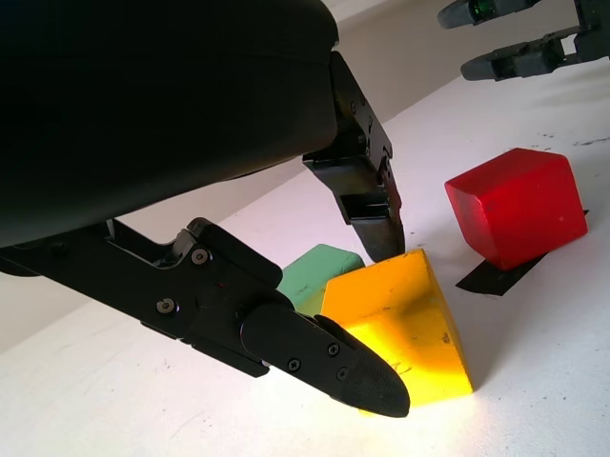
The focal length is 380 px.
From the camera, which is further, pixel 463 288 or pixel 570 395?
pixel 463 288

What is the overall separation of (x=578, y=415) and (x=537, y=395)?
0.014 m

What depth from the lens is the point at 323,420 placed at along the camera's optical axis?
0.177 m

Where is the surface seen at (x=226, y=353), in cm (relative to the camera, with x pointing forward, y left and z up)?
(9.0, 1.9, -3.1)

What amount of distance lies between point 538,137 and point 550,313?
25.1cm

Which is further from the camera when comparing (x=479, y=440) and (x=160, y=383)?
(x=160, y=383)

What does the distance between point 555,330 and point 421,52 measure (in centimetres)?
73.5

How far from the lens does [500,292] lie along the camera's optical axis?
195mm

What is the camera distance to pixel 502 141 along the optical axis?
390mm

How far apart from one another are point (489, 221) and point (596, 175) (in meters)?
0.131

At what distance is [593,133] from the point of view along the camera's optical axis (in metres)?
0.317

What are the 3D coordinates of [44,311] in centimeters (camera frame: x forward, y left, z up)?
(55.6, 39.0, -13.0)

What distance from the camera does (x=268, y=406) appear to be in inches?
7.98

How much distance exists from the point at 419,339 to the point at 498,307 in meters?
0.071

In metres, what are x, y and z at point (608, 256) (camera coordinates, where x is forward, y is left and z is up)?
(0.187, -0.154, -0.016)

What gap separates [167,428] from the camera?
0.225m

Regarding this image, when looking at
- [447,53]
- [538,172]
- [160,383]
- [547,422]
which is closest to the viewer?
[547,422]

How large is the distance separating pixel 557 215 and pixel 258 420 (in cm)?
18.9

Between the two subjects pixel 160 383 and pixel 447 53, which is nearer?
pixel 160 383

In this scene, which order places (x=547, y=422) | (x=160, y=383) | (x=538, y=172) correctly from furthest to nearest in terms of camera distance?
(x=160, y=383)
(x=538, y=172)
(x=547, y=422)

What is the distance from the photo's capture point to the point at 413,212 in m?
0.333

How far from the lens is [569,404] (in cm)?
13.4

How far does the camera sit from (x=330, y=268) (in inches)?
7.75
